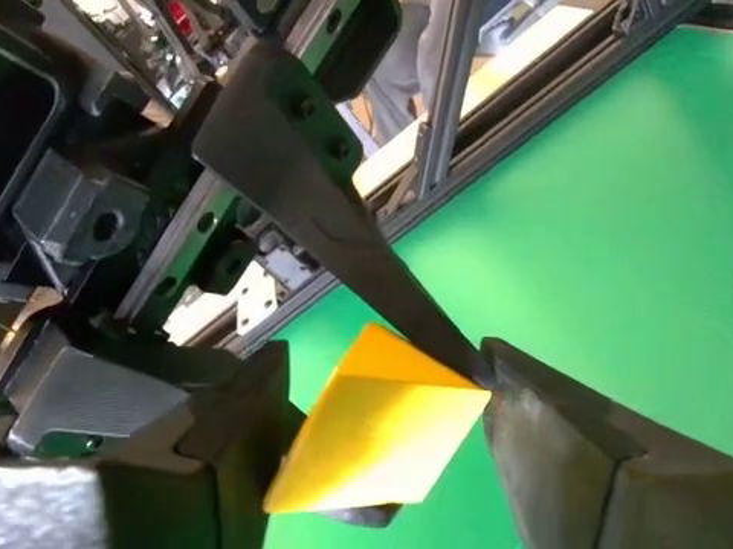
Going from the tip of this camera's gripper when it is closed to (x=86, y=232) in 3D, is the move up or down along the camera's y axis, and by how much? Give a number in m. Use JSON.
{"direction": "up", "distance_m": 0.029}

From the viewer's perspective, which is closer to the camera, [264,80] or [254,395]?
[254,395]

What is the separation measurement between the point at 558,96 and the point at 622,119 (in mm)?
62

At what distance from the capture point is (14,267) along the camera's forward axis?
10.7 cm

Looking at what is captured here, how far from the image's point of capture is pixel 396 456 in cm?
9.6

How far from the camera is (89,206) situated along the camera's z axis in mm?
99

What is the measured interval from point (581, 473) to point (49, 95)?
4.69 inches

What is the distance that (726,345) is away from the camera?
218 mm

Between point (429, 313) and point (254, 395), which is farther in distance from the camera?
point (429, 313)

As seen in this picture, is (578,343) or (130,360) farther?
(578,343)

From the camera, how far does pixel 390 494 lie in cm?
10.0

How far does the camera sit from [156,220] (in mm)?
119

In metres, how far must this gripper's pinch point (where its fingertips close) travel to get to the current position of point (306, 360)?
0.297

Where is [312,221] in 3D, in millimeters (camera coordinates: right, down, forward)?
(-11, -11, 101)

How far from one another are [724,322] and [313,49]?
21.1cm

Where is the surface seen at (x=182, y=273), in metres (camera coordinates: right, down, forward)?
(-0.049, 0.000, 0.130)

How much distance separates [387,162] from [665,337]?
1.122 ft

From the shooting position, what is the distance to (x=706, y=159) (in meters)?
0.286

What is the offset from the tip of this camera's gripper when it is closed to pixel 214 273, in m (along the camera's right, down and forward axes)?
(-0.051, -0.020, 0.039)

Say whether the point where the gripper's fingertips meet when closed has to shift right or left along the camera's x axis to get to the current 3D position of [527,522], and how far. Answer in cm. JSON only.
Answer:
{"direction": "right", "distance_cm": 2.2}

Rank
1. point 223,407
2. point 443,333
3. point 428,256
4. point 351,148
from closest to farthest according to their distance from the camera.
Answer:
1. point 223,407
2. point 443,333
3. point 351,148
4. point 428,256

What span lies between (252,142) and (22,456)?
85mm

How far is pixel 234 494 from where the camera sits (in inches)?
2.56

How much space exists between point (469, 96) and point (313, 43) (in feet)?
1.273

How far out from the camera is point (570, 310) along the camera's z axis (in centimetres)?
27.7

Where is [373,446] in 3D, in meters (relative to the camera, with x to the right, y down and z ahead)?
(0.001, 0.032, 0.093)

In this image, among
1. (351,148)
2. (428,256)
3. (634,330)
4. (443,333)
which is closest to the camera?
(443,333)
